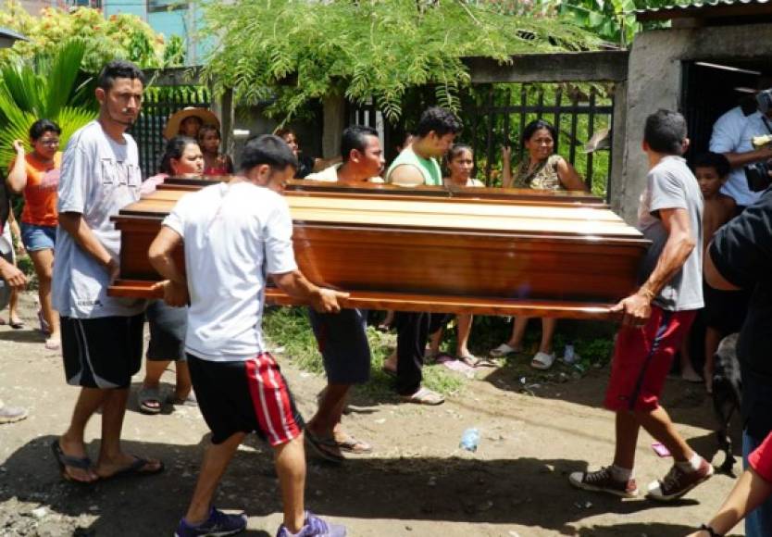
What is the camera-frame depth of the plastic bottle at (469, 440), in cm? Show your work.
Edge pixels: (471, 428), (471, 452)
Physical size across the view ≈ 13.8 cm
Size in the image = 452 − 428 = 24 px
Focal length ≈ 910 px
Depth = focal length × physical size ÷ size in the image = 910 × 13.8 ÷ 24 = 523.2 cm
